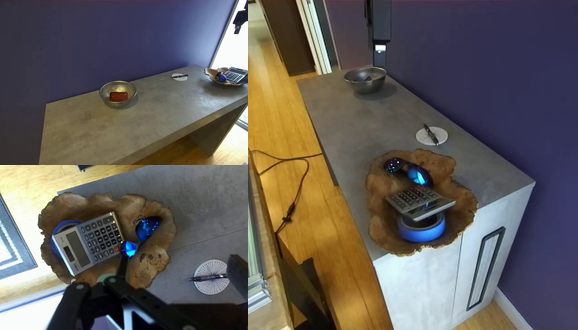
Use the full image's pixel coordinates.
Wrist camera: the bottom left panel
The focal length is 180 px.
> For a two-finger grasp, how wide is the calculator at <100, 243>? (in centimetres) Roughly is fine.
14 centimetres
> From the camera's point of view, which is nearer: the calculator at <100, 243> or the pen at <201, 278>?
The calculator
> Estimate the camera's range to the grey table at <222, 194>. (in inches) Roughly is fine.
18 inches
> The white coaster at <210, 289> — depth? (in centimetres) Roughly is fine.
51 centimetres
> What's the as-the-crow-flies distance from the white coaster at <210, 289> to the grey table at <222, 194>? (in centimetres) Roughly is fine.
26 centimetres
